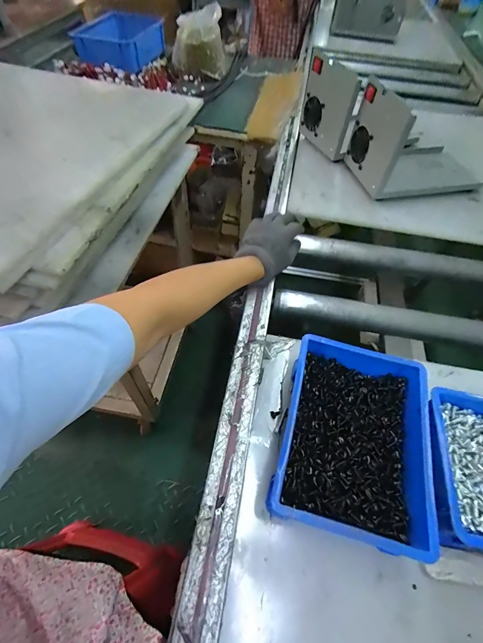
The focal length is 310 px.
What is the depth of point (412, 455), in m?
0.311
